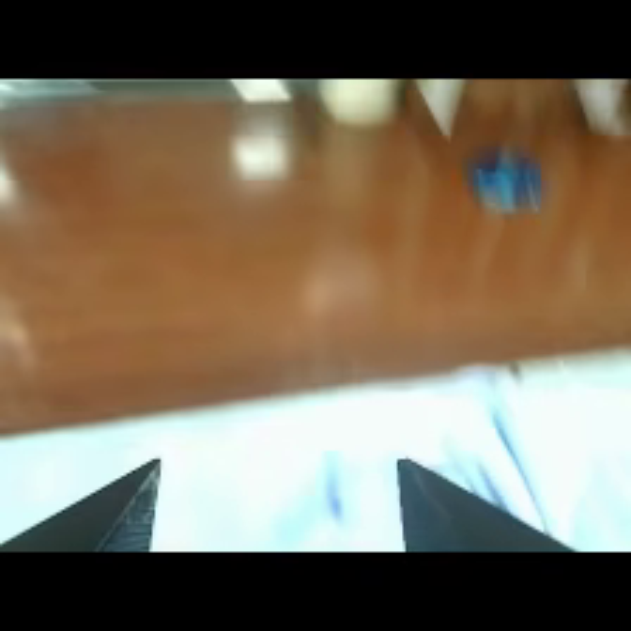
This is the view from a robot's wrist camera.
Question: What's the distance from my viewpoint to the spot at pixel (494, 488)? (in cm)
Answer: 43.8 cm

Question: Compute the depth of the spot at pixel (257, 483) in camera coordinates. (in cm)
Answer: 45.1 cm

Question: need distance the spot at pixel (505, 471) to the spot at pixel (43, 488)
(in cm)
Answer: 32.3 cm

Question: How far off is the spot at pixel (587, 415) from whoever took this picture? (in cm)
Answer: 47.6 cm

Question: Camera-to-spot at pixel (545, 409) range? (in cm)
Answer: 48.1 cm

